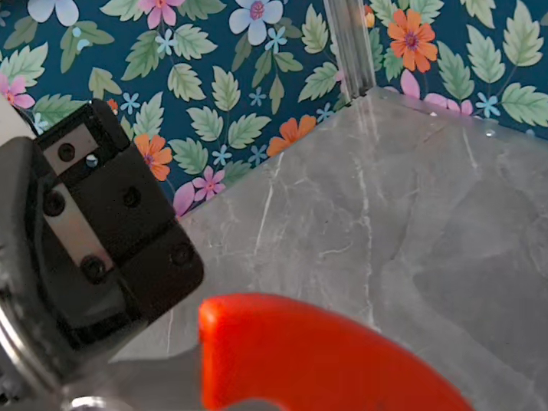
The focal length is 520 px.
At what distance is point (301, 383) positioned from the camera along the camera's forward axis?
10.1cm

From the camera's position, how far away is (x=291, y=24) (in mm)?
840

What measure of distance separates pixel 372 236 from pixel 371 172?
11.3 cm

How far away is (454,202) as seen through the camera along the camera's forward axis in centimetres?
65.6

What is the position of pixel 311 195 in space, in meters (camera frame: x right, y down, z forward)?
(0.042, -0.011, 0.729)

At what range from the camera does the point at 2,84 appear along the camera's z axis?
623 millimetres

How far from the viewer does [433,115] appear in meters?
0.786

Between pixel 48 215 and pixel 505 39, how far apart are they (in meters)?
0.658

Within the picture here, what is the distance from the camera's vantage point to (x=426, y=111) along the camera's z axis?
80.0 cm

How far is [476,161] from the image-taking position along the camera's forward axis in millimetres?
699

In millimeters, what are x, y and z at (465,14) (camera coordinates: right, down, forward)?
(214, -214, 717)

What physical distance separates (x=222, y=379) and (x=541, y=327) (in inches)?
19.13

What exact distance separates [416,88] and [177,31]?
35.9 centimetres

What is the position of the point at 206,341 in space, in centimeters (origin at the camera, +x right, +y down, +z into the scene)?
(-1.2, 2.3, 9.1)

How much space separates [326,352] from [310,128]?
33.36 inches

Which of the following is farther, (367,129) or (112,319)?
(367,129)

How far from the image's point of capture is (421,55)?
0.809 m

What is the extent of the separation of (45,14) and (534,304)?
0.609 meters

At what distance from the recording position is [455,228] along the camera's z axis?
0.626m
